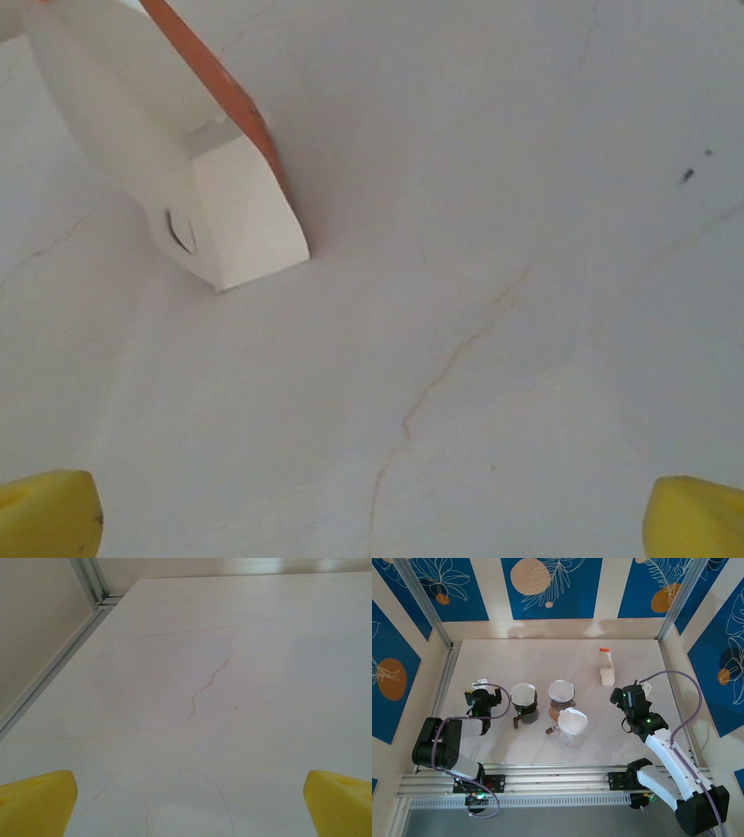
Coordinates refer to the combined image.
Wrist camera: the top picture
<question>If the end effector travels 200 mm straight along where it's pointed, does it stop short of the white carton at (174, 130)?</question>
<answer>yes</answer>
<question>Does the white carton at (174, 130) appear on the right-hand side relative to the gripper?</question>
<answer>no</answer>
